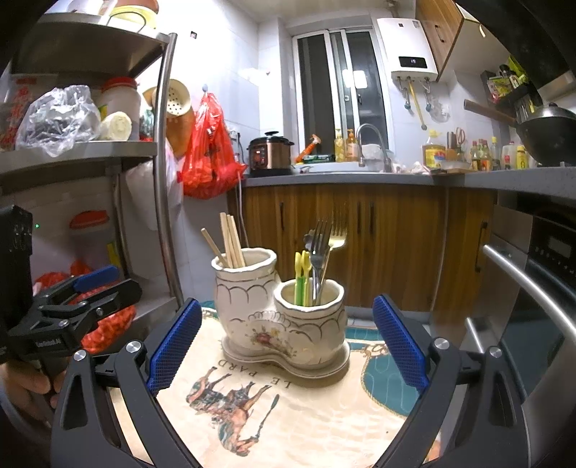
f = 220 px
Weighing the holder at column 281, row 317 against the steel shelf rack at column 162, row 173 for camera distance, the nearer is the holder.
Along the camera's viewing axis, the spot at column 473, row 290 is 19 in out.
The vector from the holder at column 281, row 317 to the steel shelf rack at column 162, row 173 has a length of 19 in.
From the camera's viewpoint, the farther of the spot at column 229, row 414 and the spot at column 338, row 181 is the spot at column 338, row 181.
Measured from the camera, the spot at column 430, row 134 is 45 in away.
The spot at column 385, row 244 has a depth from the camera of 39 in.
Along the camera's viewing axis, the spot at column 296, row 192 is 44 in out.
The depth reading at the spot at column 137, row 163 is 21 in.
